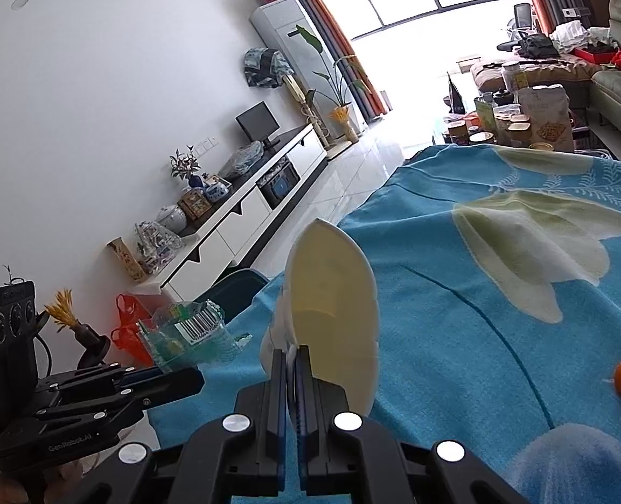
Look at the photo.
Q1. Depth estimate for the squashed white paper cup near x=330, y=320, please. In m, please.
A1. approximately 0.144m

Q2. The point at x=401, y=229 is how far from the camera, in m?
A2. approximately 0.263m

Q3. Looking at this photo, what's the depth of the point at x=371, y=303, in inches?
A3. approximately 5.8in

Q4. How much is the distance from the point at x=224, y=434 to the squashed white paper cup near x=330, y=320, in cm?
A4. approximately 8.2cm

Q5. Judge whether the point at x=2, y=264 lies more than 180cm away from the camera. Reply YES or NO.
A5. NO

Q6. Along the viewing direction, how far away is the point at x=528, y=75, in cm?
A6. approximately 131.7cm

